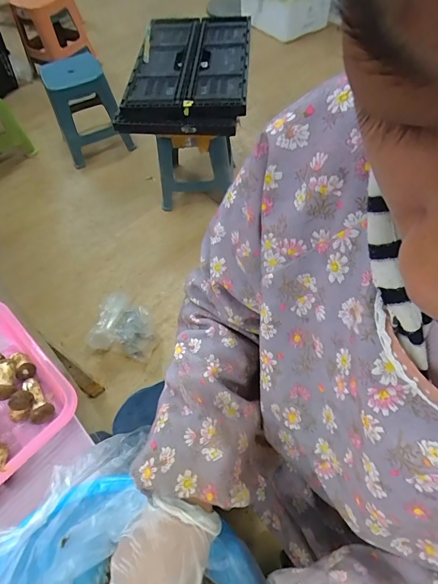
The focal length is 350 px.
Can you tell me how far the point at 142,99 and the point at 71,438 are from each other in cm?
113.5

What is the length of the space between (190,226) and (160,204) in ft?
0.650

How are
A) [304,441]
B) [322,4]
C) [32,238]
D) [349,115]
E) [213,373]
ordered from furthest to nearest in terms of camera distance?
1. [322,4]
2. [32,238]
3. [213,373]
4. [304,441]
5. [349,115]

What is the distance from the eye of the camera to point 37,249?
4.904ft

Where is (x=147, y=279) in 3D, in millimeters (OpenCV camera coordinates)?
(-299, -54, 1471)

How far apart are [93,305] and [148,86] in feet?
2.751

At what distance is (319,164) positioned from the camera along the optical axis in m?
0.232

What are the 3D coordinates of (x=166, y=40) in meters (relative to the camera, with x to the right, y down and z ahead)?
(-0.205, -0.993, 1.380)

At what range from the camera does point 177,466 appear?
0.988 feet

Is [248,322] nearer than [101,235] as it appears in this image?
Yes

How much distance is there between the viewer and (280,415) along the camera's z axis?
12.66 inches

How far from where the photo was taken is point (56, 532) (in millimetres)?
363

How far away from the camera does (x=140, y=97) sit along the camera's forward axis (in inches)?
48.73

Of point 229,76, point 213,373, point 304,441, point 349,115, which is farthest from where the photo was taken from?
point 229,76

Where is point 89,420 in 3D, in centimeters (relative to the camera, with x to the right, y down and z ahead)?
(-43.7, 43.5, 118.6)

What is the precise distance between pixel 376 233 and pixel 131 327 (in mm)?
1094

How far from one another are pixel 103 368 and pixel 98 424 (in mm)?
189

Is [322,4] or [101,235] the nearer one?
[101,235]

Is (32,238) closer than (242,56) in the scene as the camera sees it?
No

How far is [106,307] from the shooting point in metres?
1.178

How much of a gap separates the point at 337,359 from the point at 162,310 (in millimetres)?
1148

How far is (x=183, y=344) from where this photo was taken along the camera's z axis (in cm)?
39.1

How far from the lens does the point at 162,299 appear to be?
1384 mm
